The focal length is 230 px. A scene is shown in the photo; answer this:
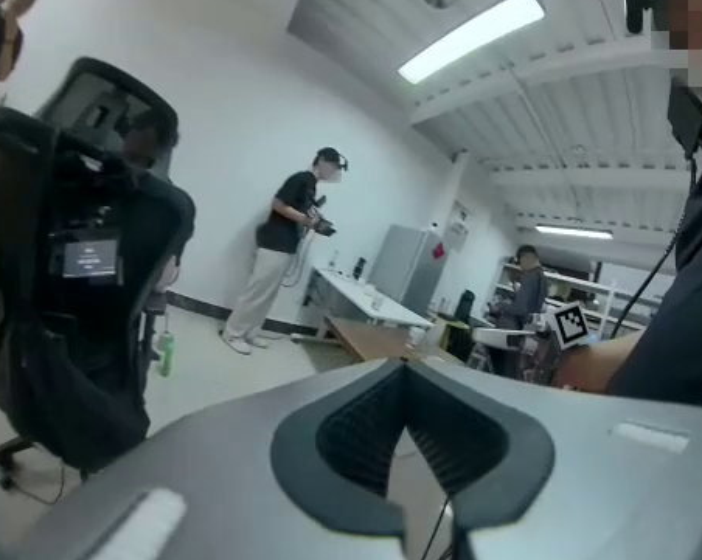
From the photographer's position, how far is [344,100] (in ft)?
6.472

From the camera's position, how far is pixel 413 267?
2132 millimetres

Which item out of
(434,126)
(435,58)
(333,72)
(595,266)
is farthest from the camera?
(595,266)

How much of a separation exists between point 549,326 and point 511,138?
278.4 centimetres

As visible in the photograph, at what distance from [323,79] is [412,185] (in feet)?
5.008

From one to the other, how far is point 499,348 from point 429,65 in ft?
6.091

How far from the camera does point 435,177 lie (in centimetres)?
269.1

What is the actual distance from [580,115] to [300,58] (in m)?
2.693

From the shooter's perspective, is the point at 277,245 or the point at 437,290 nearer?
the point at 277,245

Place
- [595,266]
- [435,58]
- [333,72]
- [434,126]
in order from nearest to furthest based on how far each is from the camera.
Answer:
1. [435,58]
2. [333,72]
3. [434,126]
4. [595,266]

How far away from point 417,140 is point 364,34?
1.333 metres

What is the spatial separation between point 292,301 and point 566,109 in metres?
3.154

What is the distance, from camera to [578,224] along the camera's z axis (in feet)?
9.031

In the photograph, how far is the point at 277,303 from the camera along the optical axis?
2.293 meters

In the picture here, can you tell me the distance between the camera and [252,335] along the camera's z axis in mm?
1929

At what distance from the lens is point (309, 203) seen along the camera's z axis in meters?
1.621

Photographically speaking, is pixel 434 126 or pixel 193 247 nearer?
pixel 193 247

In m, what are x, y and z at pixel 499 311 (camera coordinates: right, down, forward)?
(1.273, 0.311, 1.798)

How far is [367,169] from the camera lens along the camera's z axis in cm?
229.7

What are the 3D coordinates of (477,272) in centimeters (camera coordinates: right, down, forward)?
(205.8, -8.4, 348.3)

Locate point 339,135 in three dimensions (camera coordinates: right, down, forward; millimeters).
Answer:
(-163, -1415, 2073)

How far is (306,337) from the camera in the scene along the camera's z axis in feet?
8.017

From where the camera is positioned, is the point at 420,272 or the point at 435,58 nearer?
the point at 435,58
